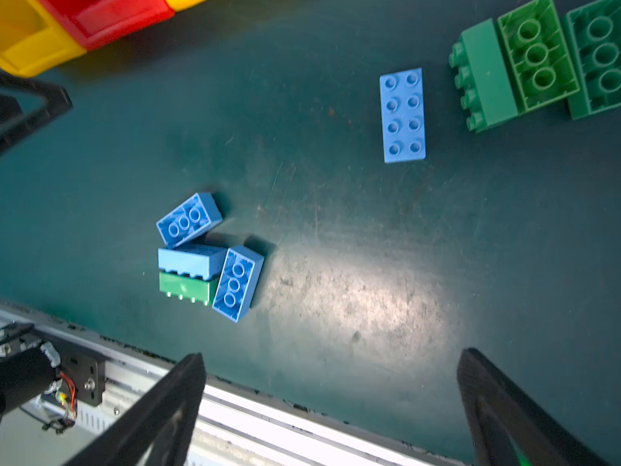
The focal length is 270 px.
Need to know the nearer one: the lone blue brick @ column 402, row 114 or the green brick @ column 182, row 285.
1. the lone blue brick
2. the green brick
1
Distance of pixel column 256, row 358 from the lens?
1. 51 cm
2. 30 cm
2
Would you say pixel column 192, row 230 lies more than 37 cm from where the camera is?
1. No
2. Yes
1
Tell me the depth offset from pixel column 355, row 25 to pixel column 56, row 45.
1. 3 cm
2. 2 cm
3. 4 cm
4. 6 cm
4
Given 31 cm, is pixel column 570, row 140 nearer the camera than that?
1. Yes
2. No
1
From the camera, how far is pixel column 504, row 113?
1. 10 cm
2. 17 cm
2
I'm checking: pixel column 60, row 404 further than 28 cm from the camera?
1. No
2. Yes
2
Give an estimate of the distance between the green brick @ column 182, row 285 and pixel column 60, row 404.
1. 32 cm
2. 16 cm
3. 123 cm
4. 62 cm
1
